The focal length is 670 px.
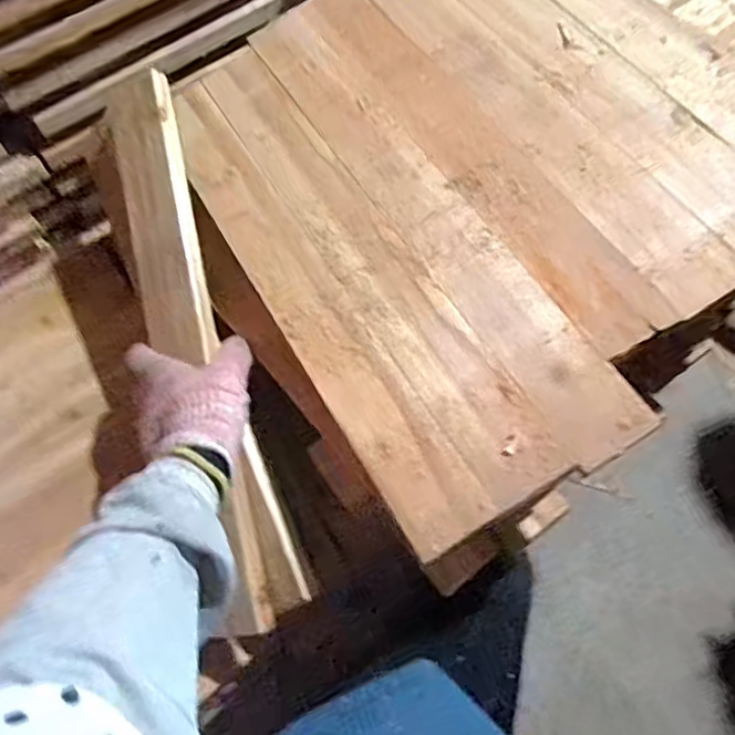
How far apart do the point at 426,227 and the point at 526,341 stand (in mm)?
128

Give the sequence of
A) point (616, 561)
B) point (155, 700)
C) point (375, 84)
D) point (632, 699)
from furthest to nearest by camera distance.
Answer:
point (616, 561) > point (632, 699) > point (375, 84) > point (155, 700)

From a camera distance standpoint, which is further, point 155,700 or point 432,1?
point 432,1

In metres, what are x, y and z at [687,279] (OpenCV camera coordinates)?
(0.227, -0.062, 0.473)

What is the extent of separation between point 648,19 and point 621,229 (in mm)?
215

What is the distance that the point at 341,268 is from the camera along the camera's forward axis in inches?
21.25

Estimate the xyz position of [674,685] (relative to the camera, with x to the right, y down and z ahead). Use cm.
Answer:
(49.6, 51.4, 107.8)

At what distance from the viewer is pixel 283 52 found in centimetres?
64.9

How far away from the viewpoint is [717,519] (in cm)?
121.3

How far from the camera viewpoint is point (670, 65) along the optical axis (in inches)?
21.72

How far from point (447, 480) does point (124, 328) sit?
1.373ft

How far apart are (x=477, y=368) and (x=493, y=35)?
0.327m

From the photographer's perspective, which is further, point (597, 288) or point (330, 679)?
point (330, 679)

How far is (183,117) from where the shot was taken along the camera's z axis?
637 millimetres

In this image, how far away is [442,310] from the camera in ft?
1.656

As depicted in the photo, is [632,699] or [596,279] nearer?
[596,279]

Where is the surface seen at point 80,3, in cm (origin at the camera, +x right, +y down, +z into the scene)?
(-26.1, -33.0, 60.6)

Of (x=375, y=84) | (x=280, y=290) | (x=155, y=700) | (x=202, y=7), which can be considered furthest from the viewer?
(x=202, y=7)

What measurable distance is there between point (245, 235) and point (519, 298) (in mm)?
237

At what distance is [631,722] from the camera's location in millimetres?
1034

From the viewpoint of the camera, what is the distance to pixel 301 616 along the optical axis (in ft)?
2.159

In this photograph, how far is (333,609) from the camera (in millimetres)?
672

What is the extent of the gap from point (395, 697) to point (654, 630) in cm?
81.6
